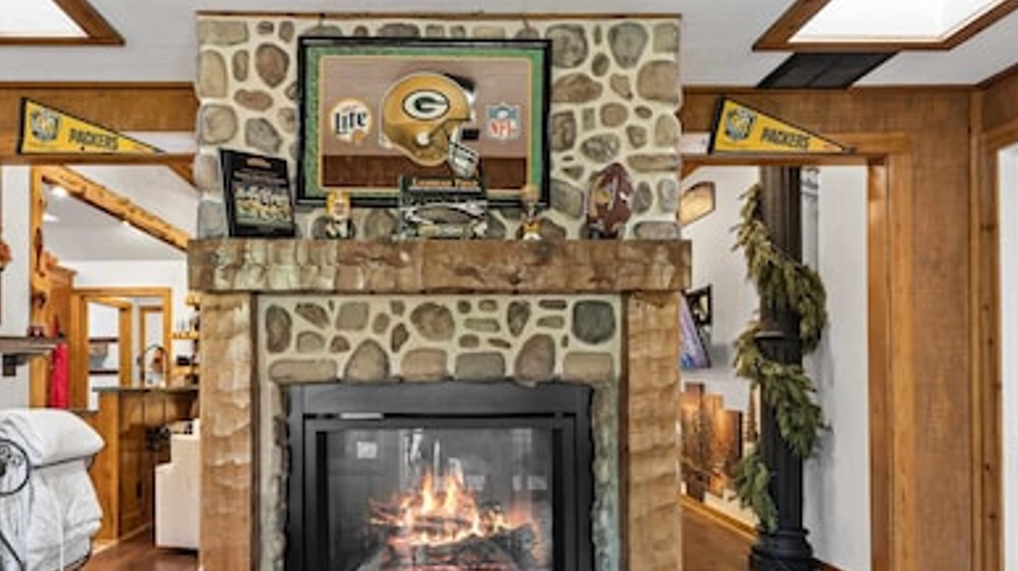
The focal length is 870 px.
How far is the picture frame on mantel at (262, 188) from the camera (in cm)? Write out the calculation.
Edges: (257, 153), (257, 238)
True span ≈ 26.4 cm
Apparent span = 238 - 153 = 85 px
Depth = focal length * true span / apparent span = 870 * 26.4 / 85 = 270.2 cm
